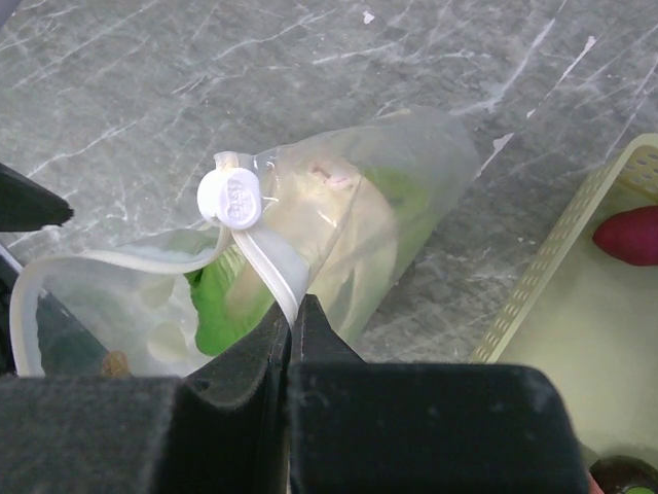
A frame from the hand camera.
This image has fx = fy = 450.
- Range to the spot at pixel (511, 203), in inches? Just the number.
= 16.5
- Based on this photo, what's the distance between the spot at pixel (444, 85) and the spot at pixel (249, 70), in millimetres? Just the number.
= 195
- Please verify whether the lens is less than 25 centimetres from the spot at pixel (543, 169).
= No
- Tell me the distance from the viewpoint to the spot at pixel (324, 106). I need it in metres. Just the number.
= 0.441
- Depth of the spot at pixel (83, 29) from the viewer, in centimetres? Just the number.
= 47.4
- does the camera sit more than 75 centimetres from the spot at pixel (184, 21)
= No
